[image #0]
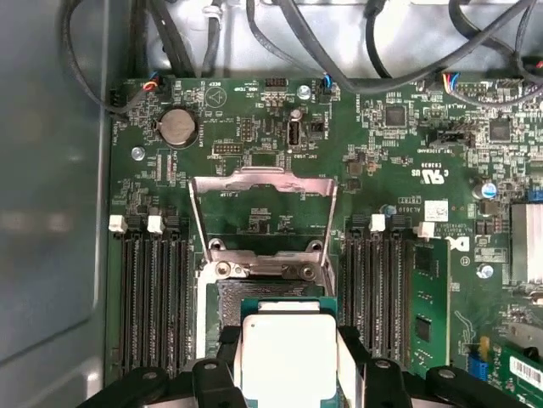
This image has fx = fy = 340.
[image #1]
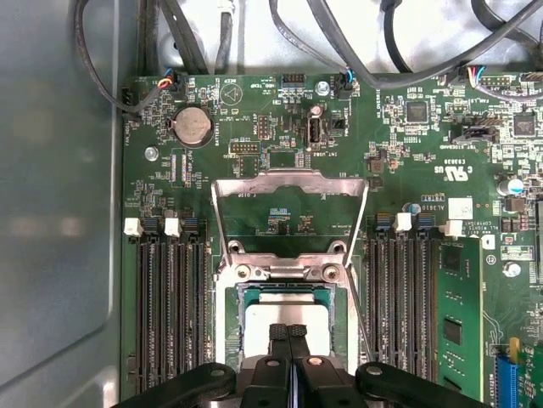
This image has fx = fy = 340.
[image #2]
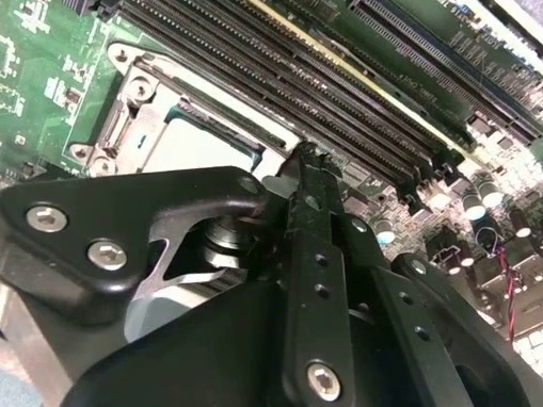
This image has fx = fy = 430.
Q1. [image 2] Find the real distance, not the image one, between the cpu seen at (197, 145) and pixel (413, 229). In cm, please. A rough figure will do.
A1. 11

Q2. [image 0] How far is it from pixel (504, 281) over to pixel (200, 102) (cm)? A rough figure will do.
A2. 20

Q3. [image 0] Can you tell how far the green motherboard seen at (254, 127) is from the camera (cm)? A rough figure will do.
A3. 19

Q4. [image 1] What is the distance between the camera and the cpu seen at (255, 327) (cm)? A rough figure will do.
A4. 17

